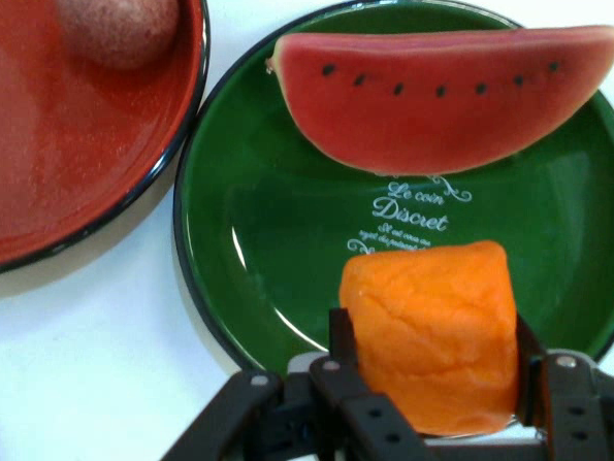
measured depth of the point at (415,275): 0.167 m
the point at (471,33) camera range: 0.265 m
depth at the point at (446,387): 0.153 m
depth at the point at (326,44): 0.257 m
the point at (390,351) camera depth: 0.157 m
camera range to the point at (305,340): 0.304 m
